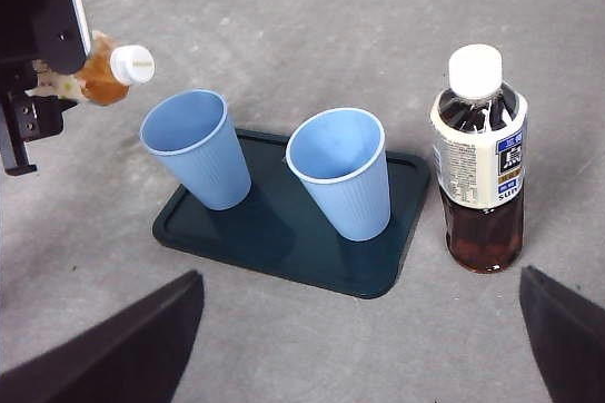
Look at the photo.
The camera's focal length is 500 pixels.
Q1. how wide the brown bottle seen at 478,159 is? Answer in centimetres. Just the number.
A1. 5.8

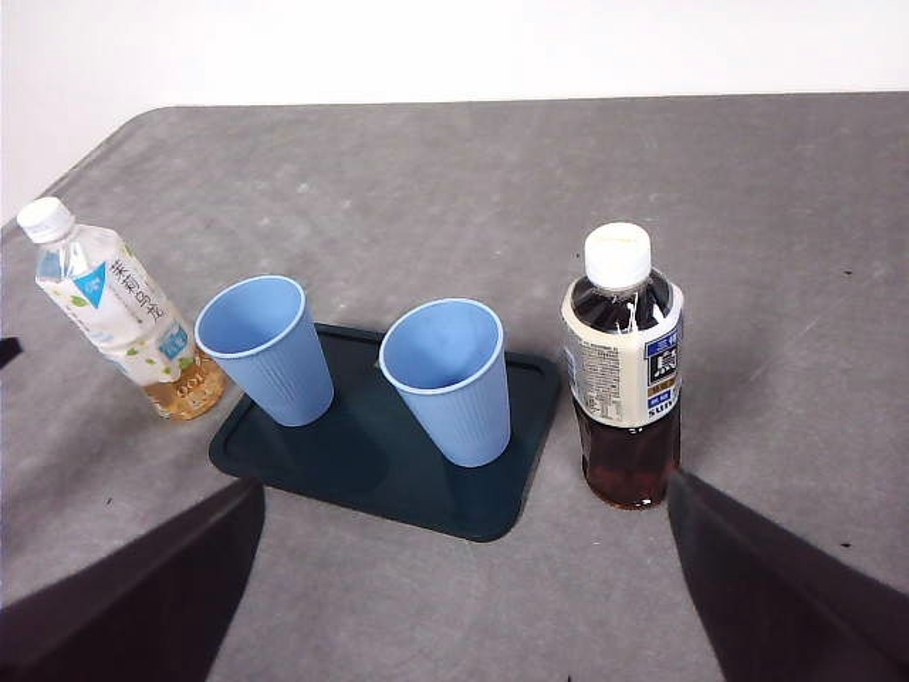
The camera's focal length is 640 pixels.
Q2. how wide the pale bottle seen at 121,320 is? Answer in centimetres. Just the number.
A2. 6.8

